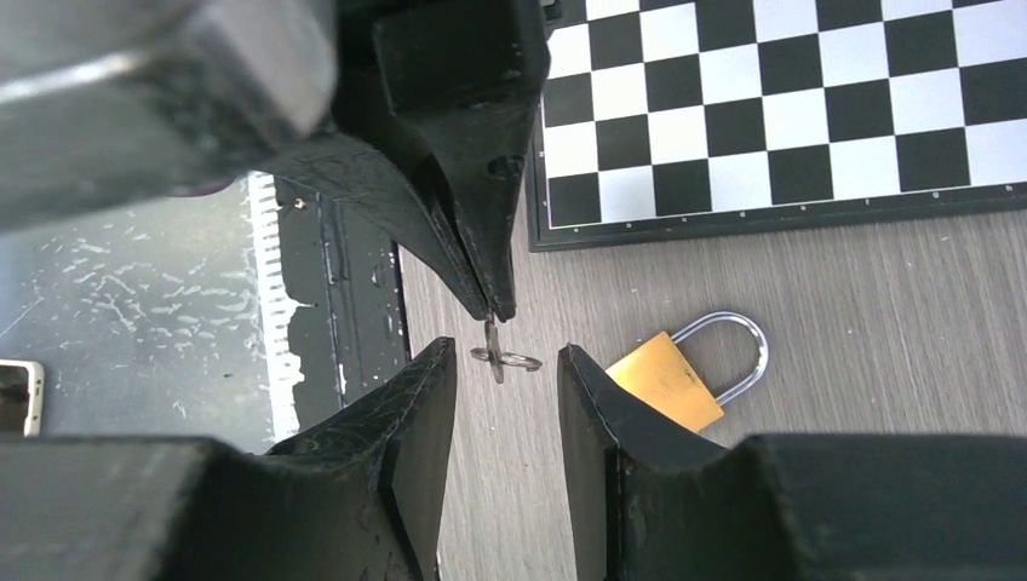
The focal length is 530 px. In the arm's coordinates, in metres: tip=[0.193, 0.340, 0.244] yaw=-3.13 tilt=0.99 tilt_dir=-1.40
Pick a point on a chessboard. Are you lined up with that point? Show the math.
Chessboard: pixel (775, 109)
Going straight down, the gripper lands at: (589, 344)
Offset right in the image ≈ 0.121 m
Offset up in the image ≈ 0.148 m
Image right, in the arm's axes = (cos(yaw), sin(yaw)) = (cos(-3.13), sin(-3.13)) = (-1.000, -0.012)
Image up, in the arm's axes = (-sin(yaw), cos(yaw)) = (0.012, -1.000)
Move = offset right × image right + offset up × image up = 0.121 × (-1.000, -0.012) + 0.148 × (0.012, -1.000) = (-0.119, -0.149) m
New position = tip + move = (0.193, 0.340) + (-0.119, -0.149) = (0.074, 0.191) m
Length of the move = √((-0.119)² + (-0.149)²) = 0.191 m
Lined up (within 0.02 m)? 0.191 ≥ 0.02, so no
